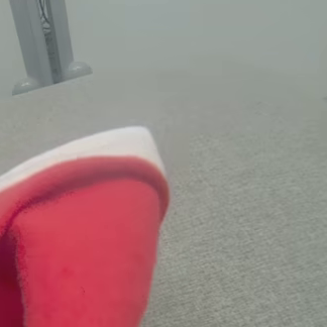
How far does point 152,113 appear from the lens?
311 millimetres

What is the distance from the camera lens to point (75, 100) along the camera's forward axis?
324 millimetres

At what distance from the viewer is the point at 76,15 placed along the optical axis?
24.83 inches

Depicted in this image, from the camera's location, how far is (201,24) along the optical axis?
27.93 inches

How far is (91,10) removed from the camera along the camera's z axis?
2.081ft

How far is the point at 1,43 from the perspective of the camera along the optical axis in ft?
1.988

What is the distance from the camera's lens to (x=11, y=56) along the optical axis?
0.621m
